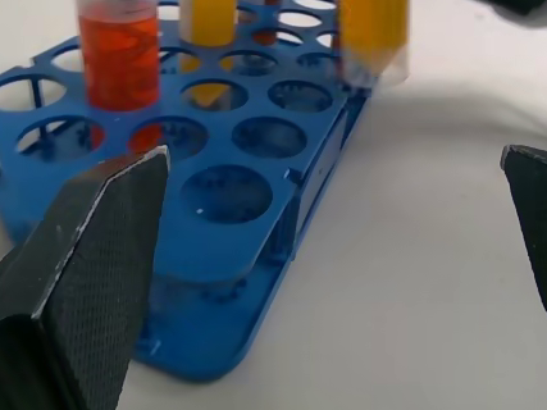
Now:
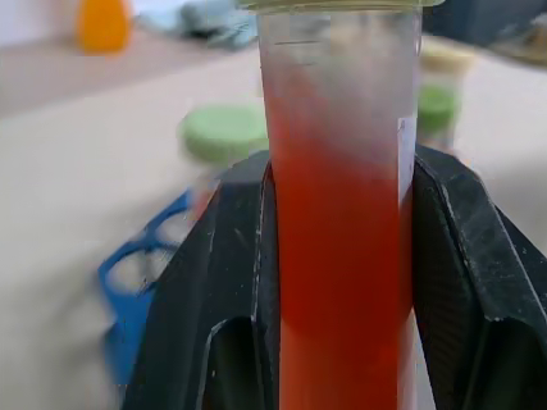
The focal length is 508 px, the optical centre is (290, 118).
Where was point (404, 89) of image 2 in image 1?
moved
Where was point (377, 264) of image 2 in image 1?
moved
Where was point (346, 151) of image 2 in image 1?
moved
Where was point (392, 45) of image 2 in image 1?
moved
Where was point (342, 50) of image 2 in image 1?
moved
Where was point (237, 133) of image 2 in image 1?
out of view
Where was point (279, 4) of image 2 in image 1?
moved
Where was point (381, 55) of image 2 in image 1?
moved
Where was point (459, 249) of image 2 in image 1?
on the gripper
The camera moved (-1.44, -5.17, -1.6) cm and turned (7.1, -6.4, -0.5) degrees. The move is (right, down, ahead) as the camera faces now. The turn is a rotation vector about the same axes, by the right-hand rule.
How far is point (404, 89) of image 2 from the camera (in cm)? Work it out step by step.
Match in image 1: it moved, so can't triangulate
Depth ≈ 7.9 cm
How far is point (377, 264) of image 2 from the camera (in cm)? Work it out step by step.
Match in image 1: it moved, so can't triangulate
Depth ≈ 8.0 cm
